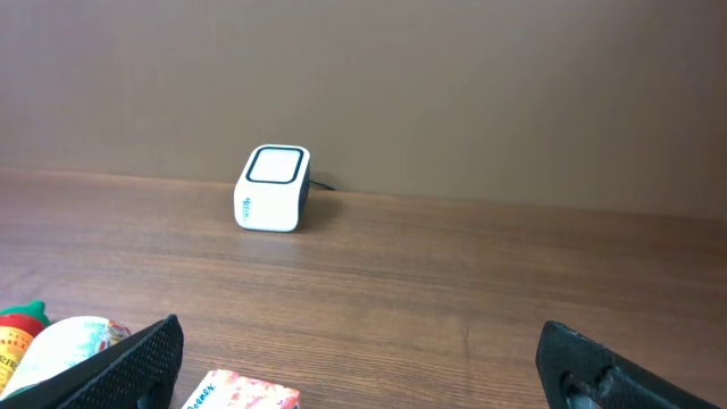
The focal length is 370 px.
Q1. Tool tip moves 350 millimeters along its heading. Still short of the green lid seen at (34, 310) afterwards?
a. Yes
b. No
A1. b. No

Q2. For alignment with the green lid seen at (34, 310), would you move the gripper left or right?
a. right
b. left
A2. b. left

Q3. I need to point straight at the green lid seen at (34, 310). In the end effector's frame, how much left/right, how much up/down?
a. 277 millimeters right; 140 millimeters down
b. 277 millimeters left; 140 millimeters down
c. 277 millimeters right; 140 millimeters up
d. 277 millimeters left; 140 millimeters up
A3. b. 277 millimeters left; 140 millimeters down

